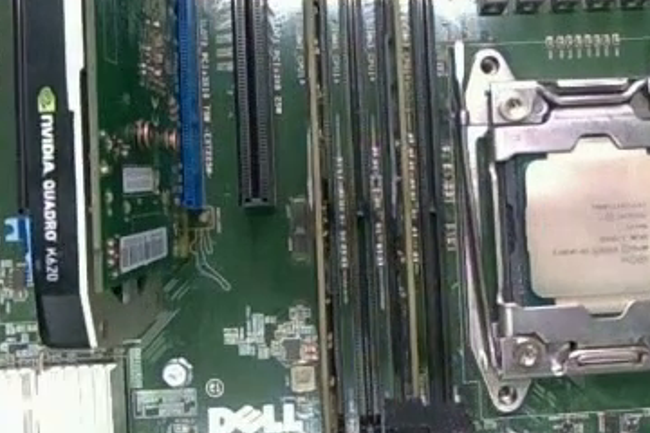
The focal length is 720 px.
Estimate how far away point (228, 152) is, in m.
0.20
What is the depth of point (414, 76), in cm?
20.5
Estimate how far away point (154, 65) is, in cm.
17.0
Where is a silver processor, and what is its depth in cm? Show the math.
Pixel: (600, 221)
Edge pixels: (598, 139), (607, 309)
Size in pixels = √((607 − 598)² + (309 − 139)²) = 170 px
True size ≈ 4.7 cm
Distance = focal length × true size ÷ size in pixels = 720 × 4.7 ÷ 170 = 19.9 cm
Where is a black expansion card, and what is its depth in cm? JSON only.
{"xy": [47, 132], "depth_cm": 13.4}
